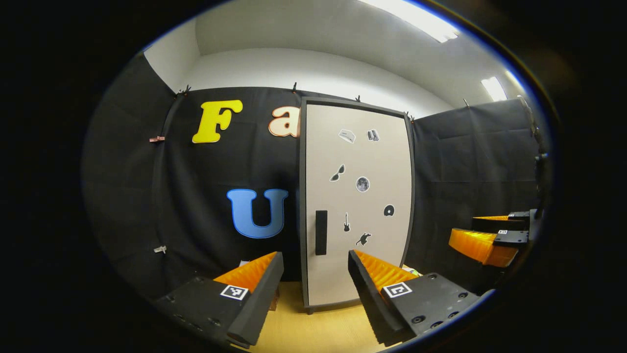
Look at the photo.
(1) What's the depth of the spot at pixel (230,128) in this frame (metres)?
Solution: 0.780
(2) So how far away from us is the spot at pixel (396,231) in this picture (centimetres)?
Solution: 47.1
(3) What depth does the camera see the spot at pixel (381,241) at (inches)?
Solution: 18.4
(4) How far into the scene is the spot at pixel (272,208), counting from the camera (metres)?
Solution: 0.829
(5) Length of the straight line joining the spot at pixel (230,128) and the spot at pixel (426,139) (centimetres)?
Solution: 158.9
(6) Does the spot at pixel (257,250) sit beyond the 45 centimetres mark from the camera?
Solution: Yep
